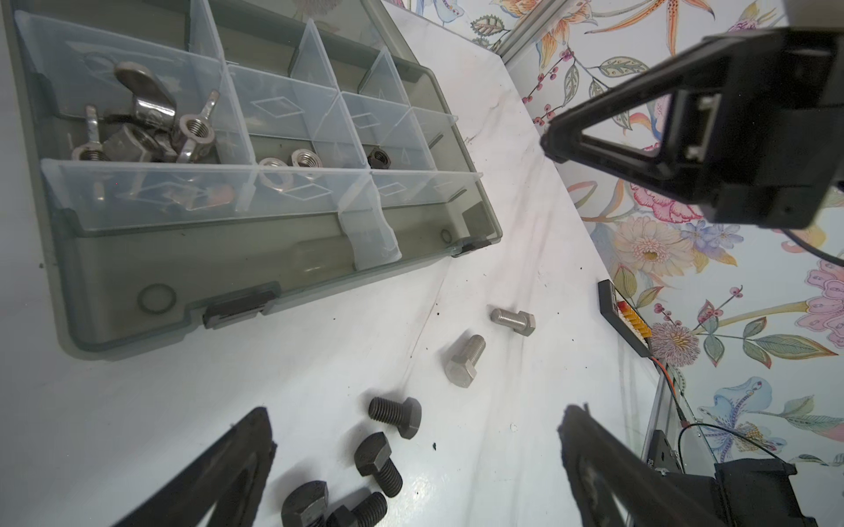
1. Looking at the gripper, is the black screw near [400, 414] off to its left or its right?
left
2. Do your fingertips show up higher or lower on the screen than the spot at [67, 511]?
higher
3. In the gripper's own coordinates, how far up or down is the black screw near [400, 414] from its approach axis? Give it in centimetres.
down: 9.5 cm
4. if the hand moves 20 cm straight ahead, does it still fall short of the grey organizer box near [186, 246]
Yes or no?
no
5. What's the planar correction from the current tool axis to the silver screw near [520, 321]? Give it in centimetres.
right: 11.6 cm; down: 11.8 cm
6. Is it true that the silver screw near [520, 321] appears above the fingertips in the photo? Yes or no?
yes
